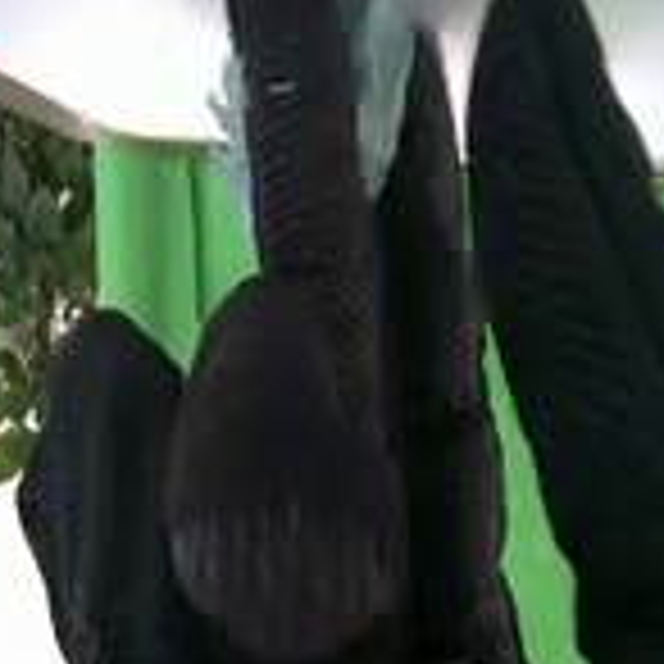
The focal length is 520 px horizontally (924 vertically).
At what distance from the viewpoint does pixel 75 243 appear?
2535 millimetres

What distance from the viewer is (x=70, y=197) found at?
100.46 inches

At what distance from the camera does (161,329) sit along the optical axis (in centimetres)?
122.2

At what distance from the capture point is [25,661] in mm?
2830

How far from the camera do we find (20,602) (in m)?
2.787

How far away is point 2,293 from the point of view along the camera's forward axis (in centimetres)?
243.3

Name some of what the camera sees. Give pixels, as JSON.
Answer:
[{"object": "pale bluish flower", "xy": [388, 79]}]

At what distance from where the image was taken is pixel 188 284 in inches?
47.82

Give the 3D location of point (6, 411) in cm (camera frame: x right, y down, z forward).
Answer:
(-164.8, 22.6, 249.2)

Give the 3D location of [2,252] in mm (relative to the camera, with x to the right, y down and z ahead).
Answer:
(-1606, -218, 2421)

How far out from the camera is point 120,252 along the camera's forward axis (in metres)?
1.195
